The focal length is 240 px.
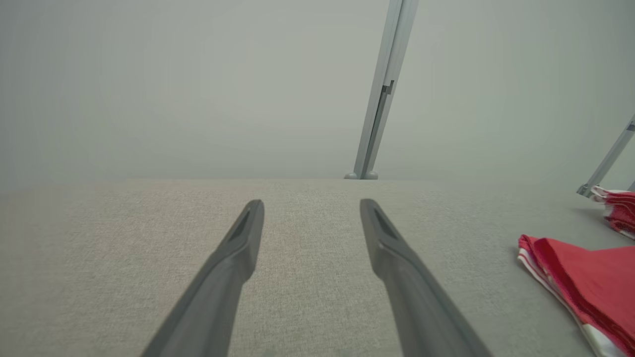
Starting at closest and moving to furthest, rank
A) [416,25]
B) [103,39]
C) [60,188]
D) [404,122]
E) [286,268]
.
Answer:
[286,268]
[60,188]
[103,39]
[416,25]
[404,122]

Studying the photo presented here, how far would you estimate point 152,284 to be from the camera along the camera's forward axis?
19.4cm

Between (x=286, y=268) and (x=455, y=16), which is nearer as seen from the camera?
(x=286, y=268)

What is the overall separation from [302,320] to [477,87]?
787 mm

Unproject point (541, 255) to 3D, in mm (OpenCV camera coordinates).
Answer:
(234, 72, 244)

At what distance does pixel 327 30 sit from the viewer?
1.798 feet

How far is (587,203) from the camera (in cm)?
45.7

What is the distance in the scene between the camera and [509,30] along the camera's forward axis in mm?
614

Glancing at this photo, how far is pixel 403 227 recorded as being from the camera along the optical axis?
0.300 m

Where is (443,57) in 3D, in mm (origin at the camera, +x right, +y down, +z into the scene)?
(330, -343, 627)

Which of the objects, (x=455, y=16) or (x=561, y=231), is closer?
(x=561, y=231)

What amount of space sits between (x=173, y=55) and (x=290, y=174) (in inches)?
15.67

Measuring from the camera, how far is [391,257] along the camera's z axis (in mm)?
77

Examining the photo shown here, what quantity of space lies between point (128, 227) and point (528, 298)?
41.0 cm

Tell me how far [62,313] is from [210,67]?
53.2 centimetres

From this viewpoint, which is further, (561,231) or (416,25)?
(416,25)

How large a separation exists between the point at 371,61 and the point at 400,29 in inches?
3.97

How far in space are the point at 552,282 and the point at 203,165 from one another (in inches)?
27.95

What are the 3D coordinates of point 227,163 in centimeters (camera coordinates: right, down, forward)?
(-25.1, -6.7, 66.5)

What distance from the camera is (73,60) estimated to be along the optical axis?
1.592 feet

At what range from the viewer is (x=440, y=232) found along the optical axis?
11.80 inches

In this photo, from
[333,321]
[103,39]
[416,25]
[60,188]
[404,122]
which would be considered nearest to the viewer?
[333,321]

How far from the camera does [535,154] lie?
840 mm
